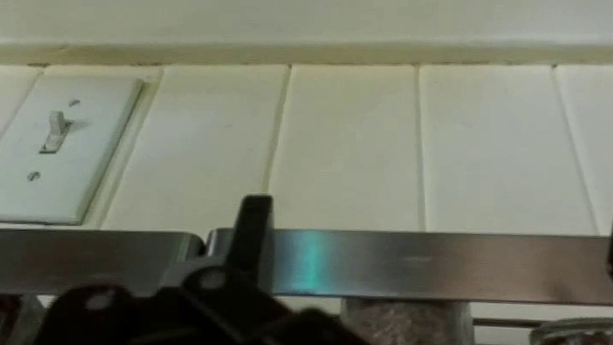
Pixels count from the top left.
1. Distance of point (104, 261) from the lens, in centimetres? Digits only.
20.4
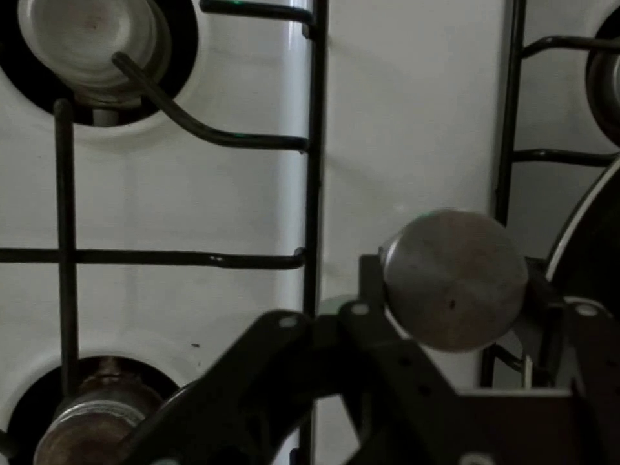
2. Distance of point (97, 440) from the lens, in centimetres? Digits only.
26.7
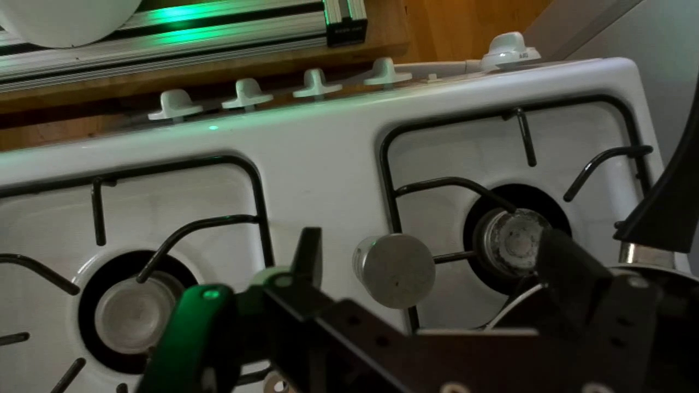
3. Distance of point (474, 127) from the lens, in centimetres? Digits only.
35.8
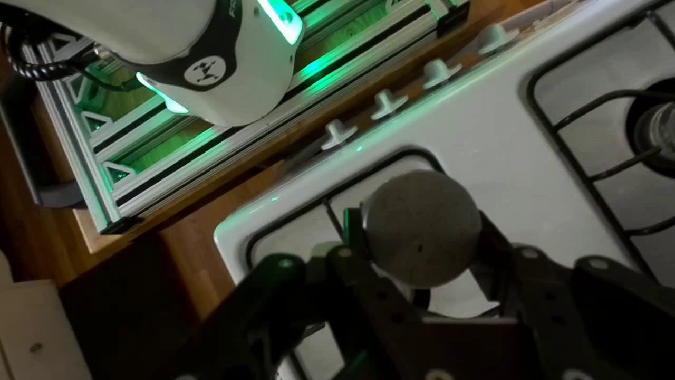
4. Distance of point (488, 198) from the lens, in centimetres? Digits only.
37.5
